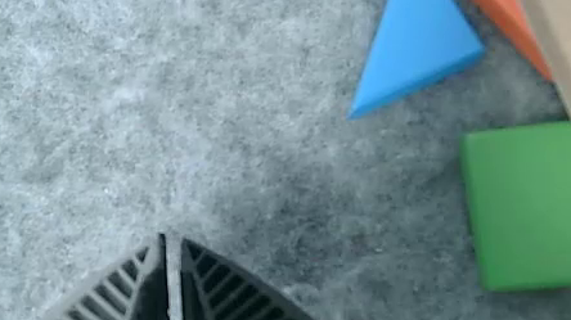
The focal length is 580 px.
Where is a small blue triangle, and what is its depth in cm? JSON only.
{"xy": [426, 41], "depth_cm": 12.8}
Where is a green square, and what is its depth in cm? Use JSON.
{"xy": [543, 221], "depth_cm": 11.0}
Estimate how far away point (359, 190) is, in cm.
13.4
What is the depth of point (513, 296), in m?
0.12
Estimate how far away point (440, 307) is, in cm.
12.7
